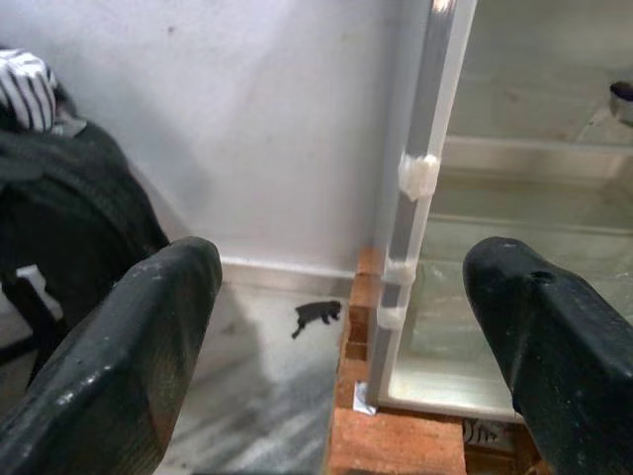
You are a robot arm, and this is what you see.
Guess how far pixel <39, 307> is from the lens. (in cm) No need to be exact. Somewhere near 88 centimeters.
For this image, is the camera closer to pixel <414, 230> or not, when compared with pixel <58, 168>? Yep
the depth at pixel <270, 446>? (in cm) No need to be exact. It's roughly 82 centimeters from the lens.
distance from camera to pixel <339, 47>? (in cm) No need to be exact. Pixel <339, 47> sits about 74 centimeters away.
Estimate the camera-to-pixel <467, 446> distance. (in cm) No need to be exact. Approximately 81 centimeters.
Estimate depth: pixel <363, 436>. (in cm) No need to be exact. 65 centimeters from the camera.
